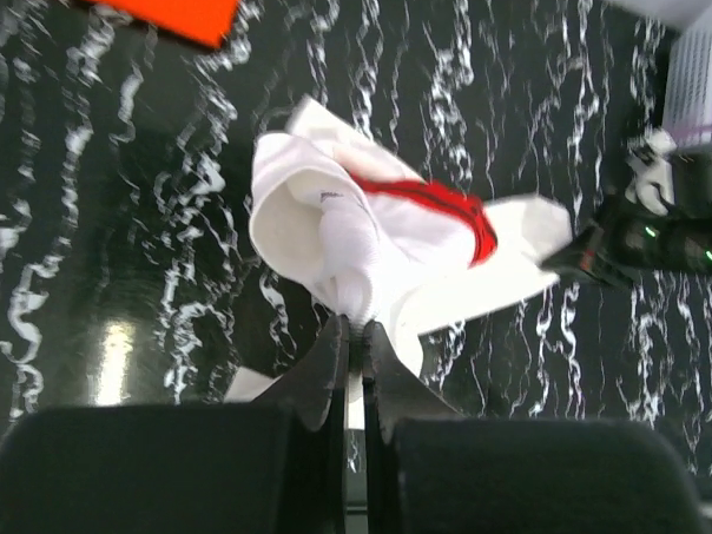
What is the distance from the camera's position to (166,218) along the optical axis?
0.462m

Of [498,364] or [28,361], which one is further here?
[498,364]

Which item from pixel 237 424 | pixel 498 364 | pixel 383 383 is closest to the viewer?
pixel 237 424

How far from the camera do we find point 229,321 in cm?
46.8

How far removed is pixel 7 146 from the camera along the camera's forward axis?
426mm

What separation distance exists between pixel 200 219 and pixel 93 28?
8.61 inches

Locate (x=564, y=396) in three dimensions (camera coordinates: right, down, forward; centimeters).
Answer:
(26.8, 16.7, 58.3)

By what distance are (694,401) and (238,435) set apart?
0.821m

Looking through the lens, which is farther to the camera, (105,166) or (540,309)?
(540,309)

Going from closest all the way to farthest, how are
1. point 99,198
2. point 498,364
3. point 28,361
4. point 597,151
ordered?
point 28,361 → point 99,198 → point 498,364 → point 597,151

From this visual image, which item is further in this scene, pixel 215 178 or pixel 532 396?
pixel 532 396

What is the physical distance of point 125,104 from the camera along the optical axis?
46.4cm

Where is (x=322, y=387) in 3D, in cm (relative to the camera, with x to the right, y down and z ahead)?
(-0.6, 2.3, 8.8)

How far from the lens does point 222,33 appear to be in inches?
19.27

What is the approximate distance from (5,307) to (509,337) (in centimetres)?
53.1

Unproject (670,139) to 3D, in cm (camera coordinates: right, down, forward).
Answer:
(32.9, -13.4, 47.1)

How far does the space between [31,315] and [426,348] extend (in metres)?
0.395

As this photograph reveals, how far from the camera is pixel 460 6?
611 mm

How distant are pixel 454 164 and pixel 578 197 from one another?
0.647 feet

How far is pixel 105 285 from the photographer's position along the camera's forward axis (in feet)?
1.433

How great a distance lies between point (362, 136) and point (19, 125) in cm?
34.1

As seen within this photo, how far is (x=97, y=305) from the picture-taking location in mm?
432

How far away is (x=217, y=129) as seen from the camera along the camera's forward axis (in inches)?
19.25
